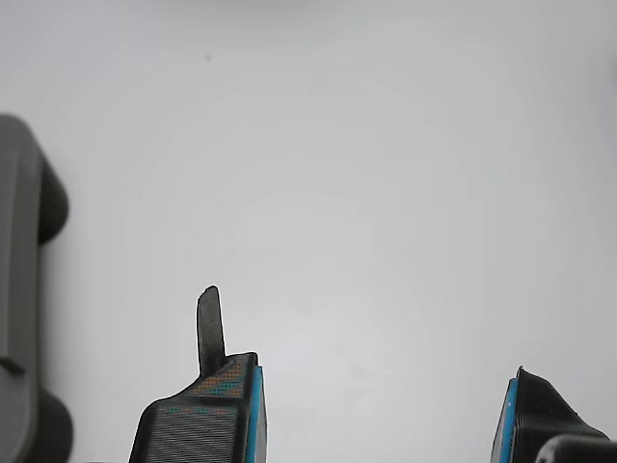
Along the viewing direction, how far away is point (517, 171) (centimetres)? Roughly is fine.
33cm from the camera.
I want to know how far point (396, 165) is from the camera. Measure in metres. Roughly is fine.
Roughly 0.33m.
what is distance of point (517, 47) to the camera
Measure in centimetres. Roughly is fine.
That's 37cm.
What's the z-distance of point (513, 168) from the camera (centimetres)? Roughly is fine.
The camera is 33cm from point (513, 168).
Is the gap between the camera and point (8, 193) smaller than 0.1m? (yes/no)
No
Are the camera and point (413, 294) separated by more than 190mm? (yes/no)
Yes
